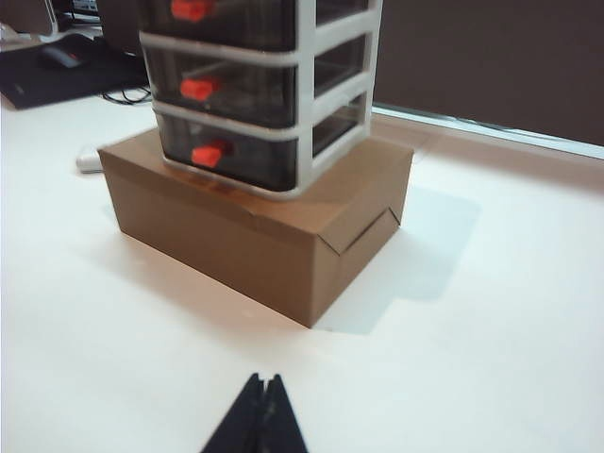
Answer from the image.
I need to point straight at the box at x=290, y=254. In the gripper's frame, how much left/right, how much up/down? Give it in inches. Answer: Shift 0.3 inches to the left and 3.8 inches down.
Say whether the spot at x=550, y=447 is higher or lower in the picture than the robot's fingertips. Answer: In the picture, the spot at x=550, y=447 appears lower than the robot's fingertips.
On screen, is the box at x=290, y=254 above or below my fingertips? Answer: In the image, the box at x=290, y=254 is above the fingertips.
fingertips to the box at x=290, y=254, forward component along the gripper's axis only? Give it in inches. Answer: It's 7.4 inches.
